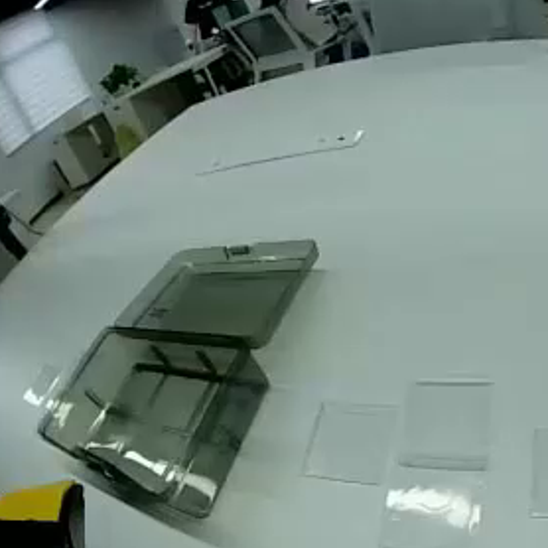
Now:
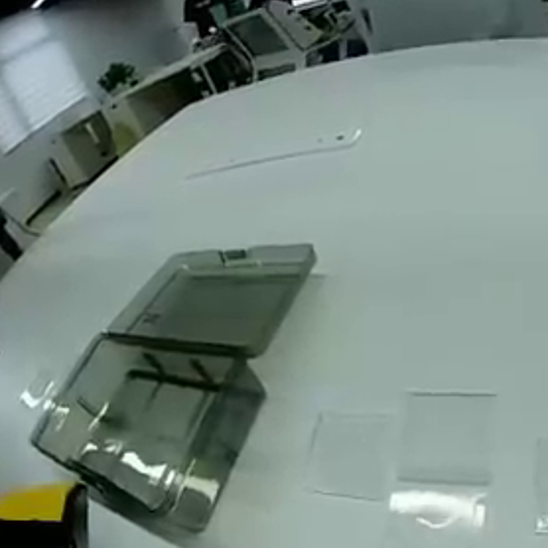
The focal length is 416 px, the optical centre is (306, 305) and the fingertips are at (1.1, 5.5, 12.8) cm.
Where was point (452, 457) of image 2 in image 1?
[451, 444]
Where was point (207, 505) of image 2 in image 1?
[211, 493]
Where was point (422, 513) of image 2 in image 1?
[422, 498]
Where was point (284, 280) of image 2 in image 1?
[286, 276]
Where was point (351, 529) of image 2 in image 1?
[353, 513]
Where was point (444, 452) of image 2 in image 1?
[443, 439]
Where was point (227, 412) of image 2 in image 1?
[231, 402]
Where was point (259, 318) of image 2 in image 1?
[262, 311]
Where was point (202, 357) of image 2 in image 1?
[207, 349]
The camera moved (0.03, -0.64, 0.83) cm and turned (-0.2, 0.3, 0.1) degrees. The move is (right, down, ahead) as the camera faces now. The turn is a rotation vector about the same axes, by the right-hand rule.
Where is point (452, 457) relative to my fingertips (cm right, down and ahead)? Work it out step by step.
Match in image 1: (451, 444)
Lens distortion: too large to triangulate
Depth: about 21.0 cm
Right of the camera: about 8.1 cm
Down from the camera: about 8.5 cm
From the fingertips = (right, down, depth) - fingertips = (8.1, 8.5, 21.0) - (1.1, 5.5, 12.8) = (7.0, 3.0, 8.2) cm
Between the fingers? no
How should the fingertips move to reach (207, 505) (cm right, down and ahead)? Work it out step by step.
Match in image 1: (211, 493)
Lens distortion: too large to triangulate
Depth: about 22.6 cm
Right of the camera: about -6.0 cm
Down from the camera: about 12.1 cm
From the fingertips = (right, down, depth) - fingertips = (-6.0, 12.1, 22.6) - (1.1, 5.5, 12.8) = (-7.1, 6.6, 9.8) cm
Between the fingers? no
